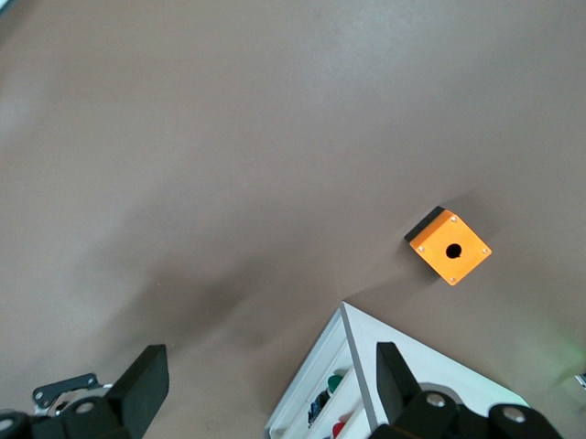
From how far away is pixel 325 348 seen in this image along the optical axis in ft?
1.780

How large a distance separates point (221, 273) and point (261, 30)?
361mm

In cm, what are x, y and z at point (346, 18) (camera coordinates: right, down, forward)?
(6.9, -27.0, 46.9)

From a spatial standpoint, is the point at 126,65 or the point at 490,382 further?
the point at 490,382

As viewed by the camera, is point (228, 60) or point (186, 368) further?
point (186, 368)

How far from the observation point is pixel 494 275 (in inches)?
21.59

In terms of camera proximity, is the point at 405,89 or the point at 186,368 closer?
the point at 405,89

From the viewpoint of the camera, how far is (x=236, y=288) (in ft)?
1.874

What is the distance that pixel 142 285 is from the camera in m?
0.577

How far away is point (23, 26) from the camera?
48.8cm

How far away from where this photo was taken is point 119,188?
0.538 meters

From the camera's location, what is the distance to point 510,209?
0.522 meters

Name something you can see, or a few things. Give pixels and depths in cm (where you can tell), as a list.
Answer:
- orange cube (449,247): 48.6 cm
- red-capped button (341,428)

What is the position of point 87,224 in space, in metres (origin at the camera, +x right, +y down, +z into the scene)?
(-0.327, 0.006, 0.555)

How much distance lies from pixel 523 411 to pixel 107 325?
64.3 cm

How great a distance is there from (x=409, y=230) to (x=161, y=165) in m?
0.385

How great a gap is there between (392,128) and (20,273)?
63.5 centimetres

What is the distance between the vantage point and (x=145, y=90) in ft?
1.646
